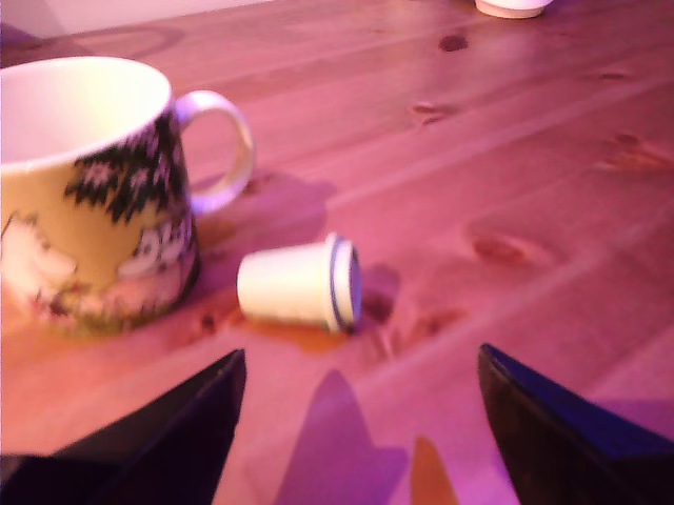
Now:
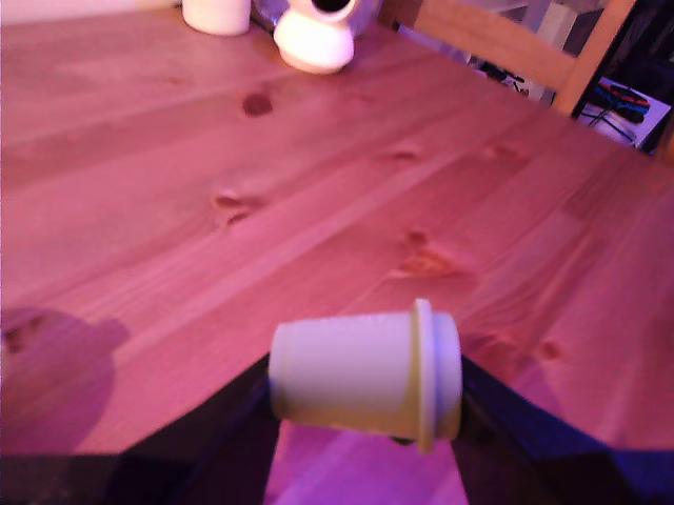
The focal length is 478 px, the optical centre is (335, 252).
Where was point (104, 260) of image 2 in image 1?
[319, 144]
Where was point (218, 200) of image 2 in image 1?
[415, 108]
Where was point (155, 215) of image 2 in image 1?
[360, 117]
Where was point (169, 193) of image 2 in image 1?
[372, 103]
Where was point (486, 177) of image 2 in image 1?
out of view
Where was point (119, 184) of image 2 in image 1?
[331, 97]
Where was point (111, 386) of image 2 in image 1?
[323, 221]
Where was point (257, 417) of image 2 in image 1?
on the gripper
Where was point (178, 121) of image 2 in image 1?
[381, 57]
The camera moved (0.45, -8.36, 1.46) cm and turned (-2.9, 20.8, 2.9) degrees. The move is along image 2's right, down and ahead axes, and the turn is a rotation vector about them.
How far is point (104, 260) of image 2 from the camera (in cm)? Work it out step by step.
Match in image 1: (319, 144)
Lens distortion: small
Without the rotation = (319, 144) rotated by (2.9, -20.8, -2.9) degrees = (126, 113)
Shift in y = 113 - 260 = -147 px
Pixels from centre = 113 - 252 = -139 px
Depth = (focal length * move down - pixels from centre * move ahead) / shift = (478 * (-8.36) - (-139) * 1.46) / (-147) = (-3996.08 - (-202.94)) / (-147) = -3793.14 / (-147) = 25.8 cm
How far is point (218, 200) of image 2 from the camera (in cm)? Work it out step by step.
Match in image 1: (415, 108)
Lens distortion: small
Without the rotation = (415, 108) rotated by (2.9, -20.8, -2.9) degrees = (231, 80)
Shift in y = 80 - 200 = -120 px
Pixels from centre = 80 - 252 = -172 px
Depth = (focal length * move down - pixels from centre * move ahead) / shift = (478 * (-8.36) - (-172) * 1.46) / (-120) = (-3996.08 - (-251.12)) / (-120) = -3744.96 / (-120) = 31.2 cm
